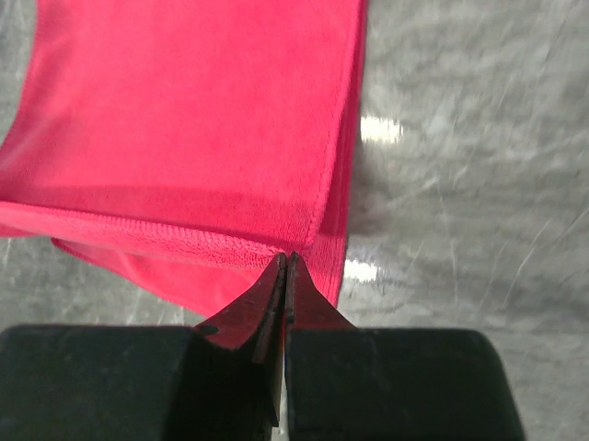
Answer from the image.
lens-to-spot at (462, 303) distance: 20 cm
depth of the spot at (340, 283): 23 cm
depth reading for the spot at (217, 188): 24 cm
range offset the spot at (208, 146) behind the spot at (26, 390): 22 cm
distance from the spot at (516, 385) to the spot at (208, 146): 23 cm
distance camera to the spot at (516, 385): 19 cm
